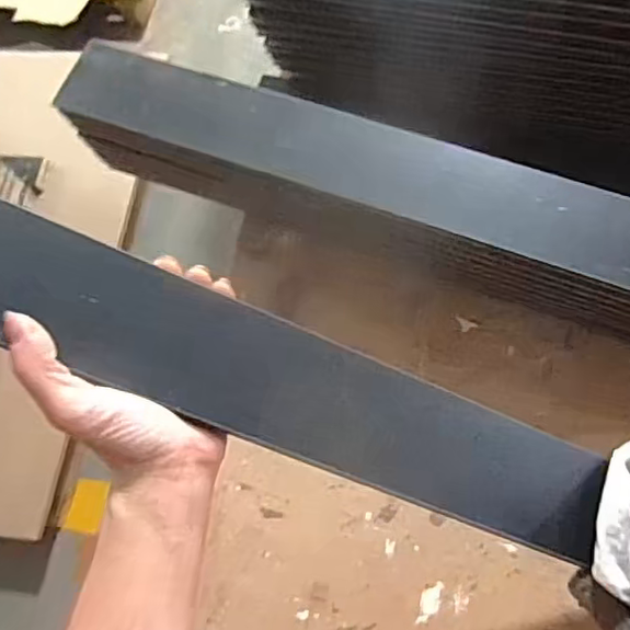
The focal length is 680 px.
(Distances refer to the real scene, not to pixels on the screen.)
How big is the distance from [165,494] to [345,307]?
1.028 feet

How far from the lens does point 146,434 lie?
1.258ft

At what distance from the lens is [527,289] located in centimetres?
62.6

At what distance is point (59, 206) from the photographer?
5.199ft

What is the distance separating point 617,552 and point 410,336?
27.7cm

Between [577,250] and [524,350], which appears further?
[524,350]

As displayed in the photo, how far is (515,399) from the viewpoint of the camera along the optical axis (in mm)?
603

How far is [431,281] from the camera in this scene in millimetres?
643

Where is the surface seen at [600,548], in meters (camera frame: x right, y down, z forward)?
(0.188, 0.152, 0.420)

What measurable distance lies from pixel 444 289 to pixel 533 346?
0.328 ft

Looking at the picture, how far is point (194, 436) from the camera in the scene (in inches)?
15.90

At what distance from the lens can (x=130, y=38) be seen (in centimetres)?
186.7

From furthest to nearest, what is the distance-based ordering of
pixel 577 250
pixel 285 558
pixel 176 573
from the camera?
pixel 285 558 → pixel 577 250 → pixel 176 573

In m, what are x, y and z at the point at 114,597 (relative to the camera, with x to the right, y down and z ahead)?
(-0.101, 0.149, 0.374)

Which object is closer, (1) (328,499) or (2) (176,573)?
(2) (176,573)

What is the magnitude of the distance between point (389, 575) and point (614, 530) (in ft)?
0.698

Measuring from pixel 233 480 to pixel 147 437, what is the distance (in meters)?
0.243

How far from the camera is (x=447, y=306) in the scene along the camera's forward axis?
0.640m

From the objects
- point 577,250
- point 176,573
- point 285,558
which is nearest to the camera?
point 176,573

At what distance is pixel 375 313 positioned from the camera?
0.649 m

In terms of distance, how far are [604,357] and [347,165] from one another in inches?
11.47

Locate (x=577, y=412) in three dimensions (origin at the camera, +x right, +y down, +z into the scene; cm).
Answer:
(24.0, 8.9, 58.7)

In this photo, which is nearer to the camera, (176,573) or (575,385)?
(176,573)
